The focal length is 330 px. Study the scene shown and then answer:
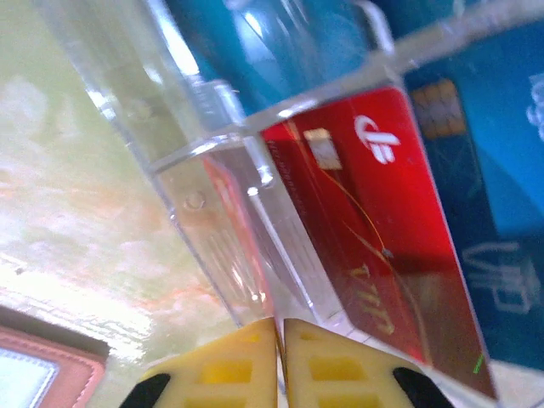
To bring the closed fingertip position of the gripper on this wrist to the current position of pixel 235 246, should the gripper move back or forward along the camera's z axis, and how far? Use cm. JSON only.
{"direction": "forward", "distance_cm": 4.3}

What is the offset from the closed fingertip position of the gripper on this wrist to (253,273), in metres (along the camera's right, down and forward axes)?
(-0.010, -0.007, 0.047)

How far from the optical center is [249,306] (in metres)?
0.143

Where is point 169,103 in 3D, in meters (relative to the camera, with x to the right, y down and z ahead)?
(-0.037, -0.036, 0.117)

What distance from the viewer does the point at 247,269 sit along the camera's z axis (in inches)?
5.46

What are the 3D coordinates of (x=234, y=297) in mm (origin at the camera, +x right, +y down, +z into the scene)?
(-17, 39, 140)

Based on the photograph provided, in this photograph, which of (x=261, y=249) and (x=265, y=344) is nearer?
(x=265, y=344)

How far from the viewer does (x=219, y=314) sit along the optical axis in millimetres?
140

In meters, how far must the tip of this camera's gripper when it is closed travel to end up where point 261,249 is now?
0.048

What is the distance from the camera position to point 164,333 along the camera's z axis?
0.440 ft

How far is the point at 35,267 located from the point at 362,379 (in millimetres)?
114

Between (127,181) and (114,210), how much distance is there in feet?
0.038

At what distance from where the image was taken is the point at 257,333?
81mm

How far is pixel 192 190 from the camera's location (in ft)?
0.413

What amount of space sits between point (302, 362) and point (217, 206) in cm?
7.6

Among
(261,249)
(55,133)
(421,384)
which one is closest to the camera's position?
(421,384)

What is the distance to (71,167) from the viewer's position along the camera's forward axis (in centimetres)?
11.2

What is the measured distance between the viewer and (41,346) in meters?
0.121

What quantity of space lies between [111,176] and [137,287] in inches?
1.72

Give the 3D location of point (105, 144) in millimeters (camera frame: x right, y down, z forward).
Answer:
(-58, -21, 114)

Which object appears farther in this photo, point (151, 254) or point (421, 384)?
point (151, 254)

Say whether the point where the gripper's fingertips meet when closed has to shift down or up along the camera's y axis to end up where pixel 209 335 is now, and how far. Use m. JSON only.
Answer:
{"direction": "down", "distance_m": 0.019}

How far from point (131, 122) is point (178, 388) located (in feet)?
0.293

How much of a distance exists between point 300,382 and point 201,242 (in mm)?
80

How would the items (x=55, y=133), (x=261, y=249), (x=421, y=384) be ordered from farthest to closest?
(x=261, y=249) → (x=55, y=133) → (x=421, y=384)

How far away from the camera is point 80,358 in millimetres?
125

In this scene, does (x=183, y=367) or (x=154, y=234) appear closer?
(x=183, y=367)
